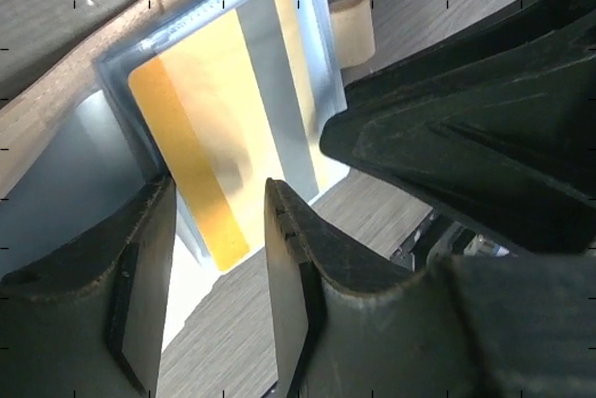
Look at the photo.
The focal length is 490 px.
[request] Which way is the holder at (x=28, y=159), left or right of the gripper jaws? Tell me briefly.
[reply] My answer: left.
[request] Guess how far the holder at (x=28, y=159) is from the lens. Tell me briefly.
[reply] Close to 12.0 centimetres.
